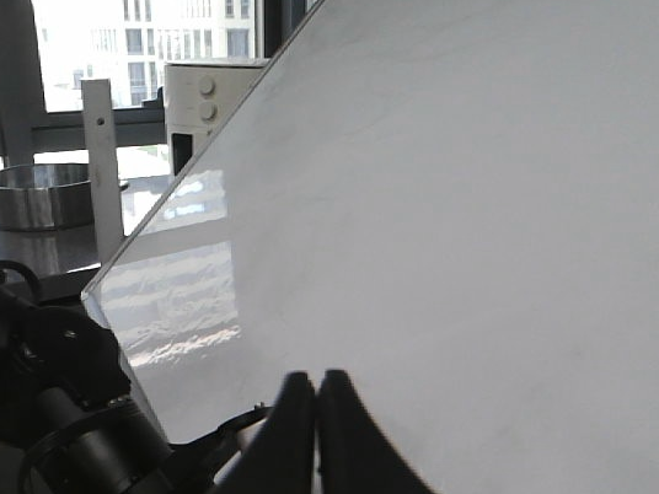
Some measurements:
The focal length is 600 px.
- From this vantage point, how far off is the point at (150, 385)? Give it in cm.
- 62.2 centimeters
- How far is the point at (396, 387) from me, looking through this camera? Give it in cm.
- 42.0 centimeters
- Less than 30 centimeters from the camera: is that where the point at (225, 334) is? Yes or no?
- no
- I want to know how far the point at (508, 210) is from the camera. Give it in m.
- 0.445 meters
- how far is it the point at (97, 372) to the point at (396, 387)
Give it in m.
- 0.199 meters
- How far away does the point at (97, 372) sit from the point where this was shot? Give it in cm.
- 32.3 centimeters
